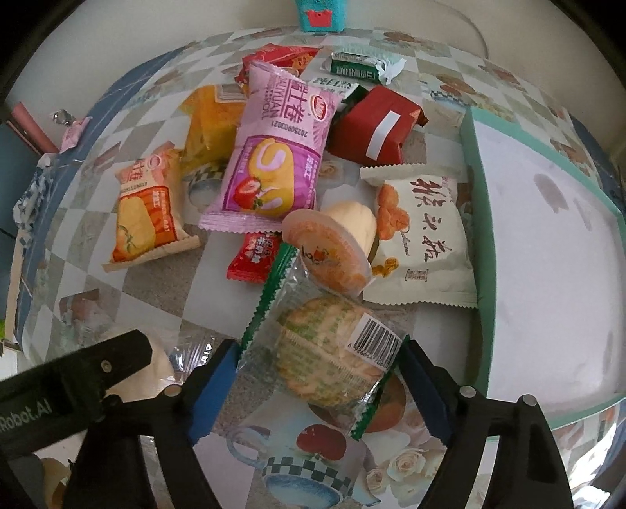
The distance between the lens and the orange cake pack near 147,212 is 115 mm.
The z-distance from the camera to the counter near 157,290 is 136 mm.
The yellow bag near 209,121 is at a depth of 121 mm.
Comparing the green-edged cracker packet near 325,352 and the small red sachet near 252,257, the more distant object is the small red sachet.
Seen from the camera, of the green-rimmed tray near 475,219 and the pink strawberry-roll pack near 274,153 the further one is the green-rimmed tray.
